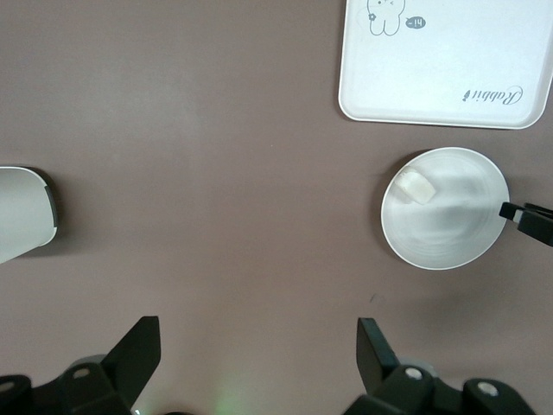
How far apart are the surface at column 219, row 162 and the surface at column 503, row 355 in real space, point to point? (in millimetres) Approximately 618 millimetres.
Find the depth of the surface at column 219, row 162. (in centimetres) Its depth is about 53.9 centimetres.
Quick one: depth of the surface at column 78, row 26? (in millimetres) Its depth is about 495 millimetres.
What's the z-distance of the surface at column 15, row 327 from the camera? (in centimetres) 62.7 centimetres from the camera.
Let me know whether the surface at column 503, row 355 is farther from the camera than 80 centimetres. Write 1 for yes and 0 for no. 0
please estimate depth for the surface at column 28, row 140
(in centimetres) Depth: 53.9 centimetres.
